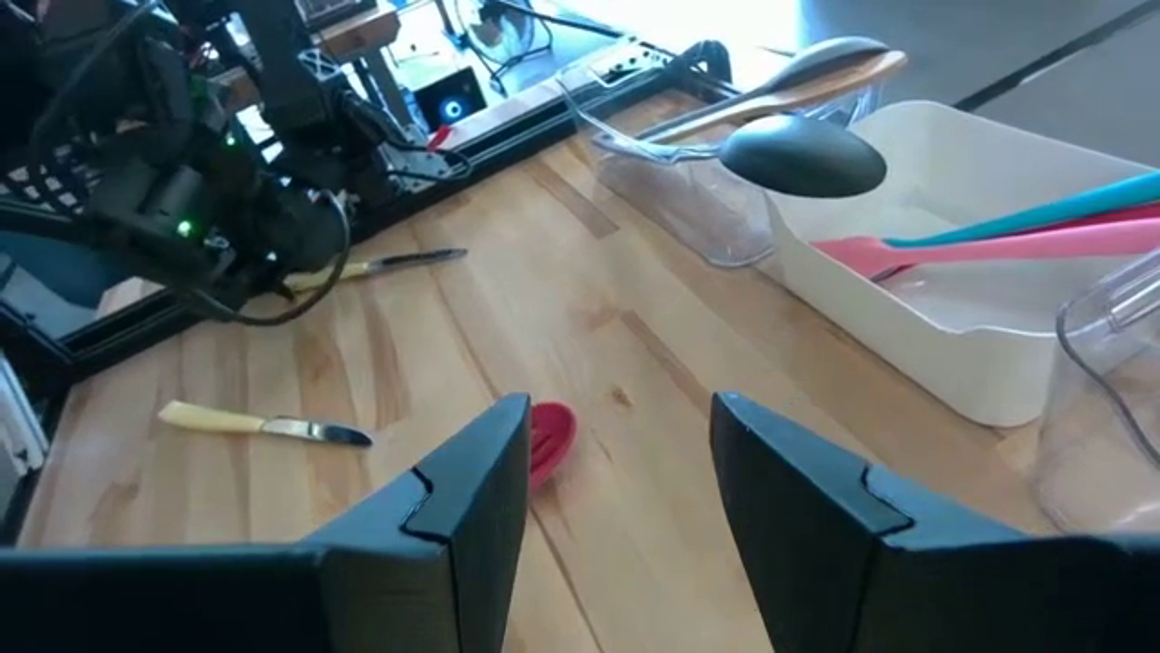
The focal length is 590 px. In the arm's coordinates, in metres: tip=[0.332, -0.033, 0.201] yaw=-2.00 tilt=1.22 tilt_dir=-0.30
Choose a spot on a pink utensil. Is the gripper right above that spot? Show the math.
Pink utensil: pixel (1113, 238)
Where the gripper would land: below the image
Gap right in the image: about 0.210 m
Gap up in the image: about 0.165 m
Image right, in the arm's axes = (cos(yaw), sin(yaw)) = (cos(-2.00), sin(-2.00)) = (-0.416, -0.909)
Image up, in the arm's axes = (-sin(yaw), cos(yaw)) = (0.909, -0.416)
Move = gap right * image right + gap up * image up = 0.210 * (-0.416, -0.909) + 0.165 * (0.909, -0.416) = (0.063, -0.260) m
Goal = tip + move = (0.332, -0.033) + (0.063, -0.260) = (0.395, -0.293) m
Distance to move = sqrt(0.063^2 + (-0.260)^2) = 0.268 m
Lined up (within 0.02 m)? 0.268 >= 0.02, so no
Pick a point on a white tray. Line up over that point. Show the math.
White tray: pixel (981, 305)
Where the gripper would land: below the image
Gap right in the image: about 0.177 m
Gap up in the image: about 0.204 m
Image right, in the arm's axes = (cos(yaw), sin(yaw)) = (cos(-2.00), sin(-2.00)) = (-0.416, -0.909)
Image up, in the arm's axes = (-sin(yaw), cos(yaw)) = (0.909, -0.416)
Move = gap right * image right + gap up * image up = 0.177 * (-0.416, -0.909) + 0.204 * (0.909, -0.416) = (0.112, -0.246) m
Goal = tip + move = (0.332, -0.033) + (0.112, -0.246) = (0.444, -0.279) m
Distance to move = sqrt(0.112^2 + (-0.246)^2) = 0.270 m
Lined up already (within 0.02 m)? 0.270 >= 0.02, so no
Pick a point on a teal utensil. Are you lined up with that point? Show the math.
Teal utensil: pixel (1037, 216)
Where the gripper would land: below the image
Gap right in the image: about 0.199 m
Gap up in the image: about 0.203 m
Image right, in the arm's axes = (cos(yaw), sin(yaw)) = (cos(-2.00), sin(-2.00)) = (-0.416, -0.909)
Image up, in the arm's axes = (-sin(yaw), cos(yaw)) = (0.909, -0.416)
Move = gap right * image right + gap up * image up = 0.199 * (-0.416, -0.909) + 0.203 * (0.909, -0.416) = (0.102, -0.265) m
Goal = tip + move = (0.332, -0.033) + (0.102, -0.265) = (0.434, -0.298) m
Distance to move = sqrt(0.102^2 + (-0.265)^2) = 0.284 m
Lined up (within 0.02 m)? 0.284 >= 0.02, so no
